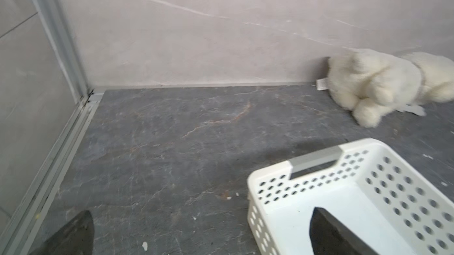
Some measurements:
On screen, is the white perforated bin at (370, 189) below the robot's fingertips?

no

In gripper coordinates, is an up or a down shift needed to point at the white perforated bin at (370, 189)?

down

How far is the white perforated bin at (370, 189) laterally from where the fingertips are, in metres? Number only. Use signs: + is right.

0.253

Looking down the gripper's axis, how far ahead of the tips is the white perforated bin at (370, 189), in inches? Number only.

6.9

